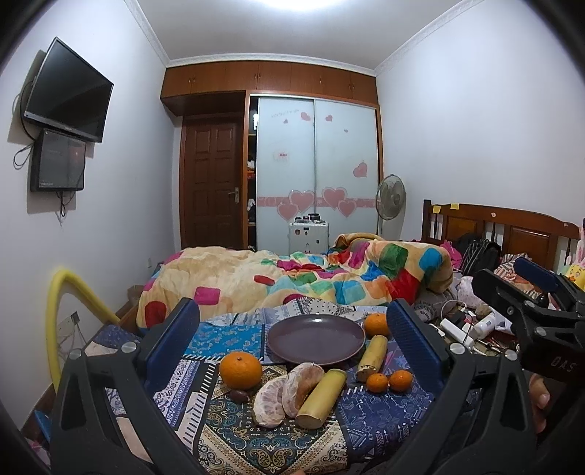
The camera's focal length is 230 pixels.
Prompt: The point at column 183, row 316 and the point at column 305, row 187: which one is nearer to the camera? Answer in JSON.
Response: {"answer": "point at column 183, row 316"}

Prompt: How much more depth does the point at column 361, row 68 have than the point at column 129, row 88, in feet? Answer in JSON.
Response: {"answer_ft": 3.0}

Prompt: Say which is more distant from the camera: the point at column 274, row 119 or the point at column 482, row 228. Answer in JSON.
Response: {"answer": "point at column 274, row 119"}

Prompt: How much distance separates the camera from the point at column 388, row 71, in feet? Answer in JSON.
Response: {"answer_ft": 6.3}

